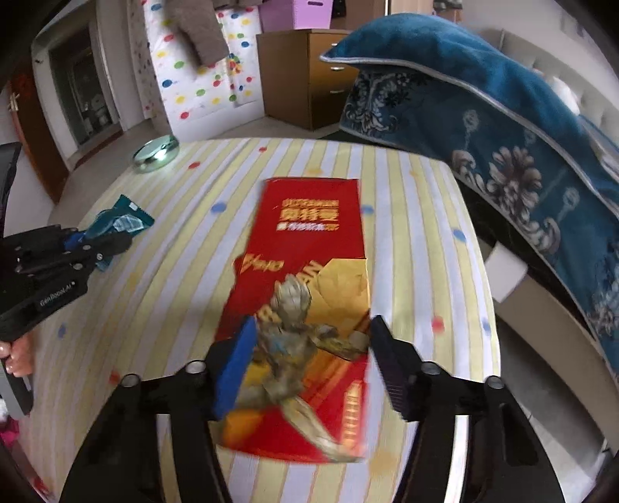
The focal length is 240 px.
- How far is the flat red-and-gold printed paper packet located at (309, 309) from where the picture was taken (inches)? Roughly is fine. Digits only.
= 5
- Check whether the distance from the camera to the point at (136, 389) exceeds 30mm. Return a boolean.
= true
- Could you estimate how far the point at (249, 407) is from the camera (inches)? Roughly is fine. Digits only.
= 4
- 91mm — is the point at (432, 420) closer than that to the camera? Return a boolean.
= true
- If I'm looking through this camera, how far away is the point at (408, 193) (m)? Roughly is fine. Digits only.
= 0.19
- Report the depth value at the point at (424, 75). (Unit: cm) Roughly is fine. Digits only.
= 24
